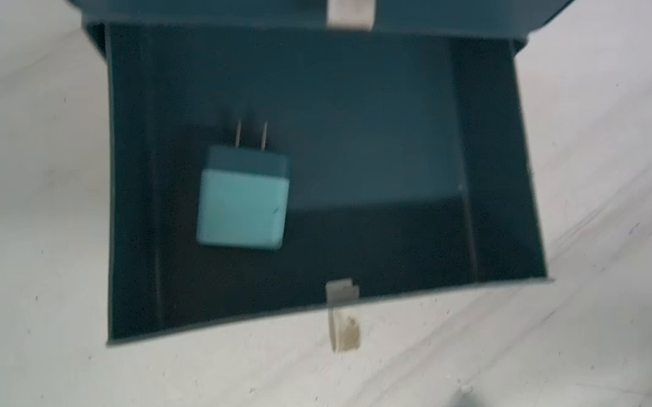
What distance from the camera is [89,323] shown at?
26.3 cm

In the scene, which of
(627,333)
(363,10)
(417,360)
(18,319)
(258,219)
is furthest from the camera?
(627,333)

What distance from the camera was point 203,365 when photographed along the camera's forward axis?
27.1cm

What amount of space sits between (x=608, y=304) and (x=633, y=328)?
3.1 cm

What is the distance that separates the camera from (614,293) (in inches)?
13.31

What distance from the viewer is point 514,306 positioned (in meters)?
0.318

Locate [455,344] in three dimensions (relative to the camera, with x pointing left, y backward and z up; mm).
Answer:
(-98, -305, -98)

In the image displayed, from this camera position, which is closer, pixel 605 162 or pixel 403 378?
pixel 403 378

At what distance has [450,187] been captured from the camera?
0.296m

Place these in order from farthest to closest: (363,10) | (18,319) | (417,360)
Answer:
(417,360) > (18,319) > (363,10)

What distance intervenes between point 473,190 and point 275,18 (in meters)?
0.192

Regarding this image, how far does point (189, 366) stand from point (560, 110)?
1.157 ft

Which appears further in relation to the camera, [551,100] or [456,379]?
[551,100]

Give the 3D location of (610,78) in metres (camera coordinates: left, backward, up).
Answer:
(-0.264, -0.372, 0.109)

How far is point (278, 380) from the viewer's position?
0.278 m

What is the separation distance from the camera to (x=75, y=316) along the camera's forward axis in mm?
262

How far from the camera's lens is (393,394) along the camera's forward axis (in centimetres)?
29.1

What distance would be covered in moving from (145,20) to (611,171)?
381 millimetres

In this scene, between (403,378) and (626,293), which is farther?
(626,293)

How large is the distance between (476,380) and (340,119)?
0.206 meters

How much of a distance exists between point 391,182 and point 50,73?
239 millimetres

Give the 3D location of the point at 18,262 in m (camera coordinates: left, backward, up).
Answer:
(0.188, -0.262, -0.034)

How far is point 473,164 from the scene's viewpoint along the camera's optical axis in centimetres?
28.3
